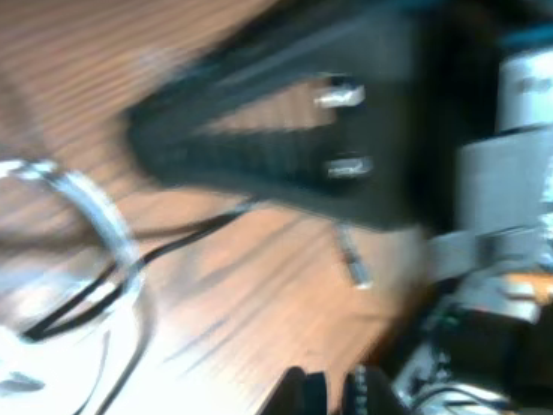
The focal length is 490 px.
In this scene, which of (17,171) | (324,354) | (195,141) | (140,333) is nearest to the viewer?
(195,141)

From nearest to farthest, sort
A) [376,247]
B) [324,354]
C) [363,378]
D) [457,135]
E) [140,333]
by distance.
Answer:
[363,378] < [457,135] < [140,333] < [324,354] < [376,247]

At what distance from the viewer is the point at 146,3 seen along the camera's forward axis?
255 millimetres

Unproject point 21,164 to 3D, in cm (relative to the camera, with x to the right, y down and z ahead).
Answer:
(-10.7, -1.8, 22.1)

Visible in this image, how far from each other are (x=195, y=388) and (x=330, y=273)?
0.397ft

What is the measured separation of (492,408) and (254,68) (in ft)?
1.09

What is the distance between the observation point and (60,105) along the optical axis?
0.23 metres

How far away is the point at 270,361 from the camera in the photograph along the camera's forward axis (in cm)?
31.1

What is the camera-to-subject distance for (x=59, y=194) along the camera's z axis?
0.23 metres

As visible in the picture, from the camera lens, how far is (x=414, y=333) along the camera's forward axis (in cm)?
38.7

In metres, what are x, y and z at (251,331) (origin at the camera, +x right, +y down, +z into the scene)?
(-0.015, 0.076, 0.301)

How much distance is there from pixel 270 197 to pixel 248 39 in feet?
0.15

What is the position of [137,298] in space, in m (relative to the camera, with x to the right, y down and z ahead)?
(-0.069, 0.046, 0.255)

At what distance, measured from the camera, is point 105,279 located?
24.5 cm

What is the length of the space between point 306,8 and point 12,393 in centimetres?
20.5

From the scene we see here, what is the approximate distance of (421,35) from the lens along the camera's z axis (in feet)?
0.35

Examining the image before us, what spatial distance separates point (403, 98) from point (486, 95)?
0.02 m

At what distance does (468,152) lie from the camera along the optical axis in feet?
0.35

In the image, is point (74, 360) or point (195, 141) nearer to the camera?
point (195, 141)

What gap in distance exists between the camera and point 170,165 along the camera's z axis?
141 mm

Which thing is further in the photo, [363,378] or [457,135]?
[457,135]

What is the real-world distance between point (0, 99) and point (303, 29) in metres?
0.16

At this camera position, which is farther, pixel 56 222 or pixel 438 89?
pixel 56 222
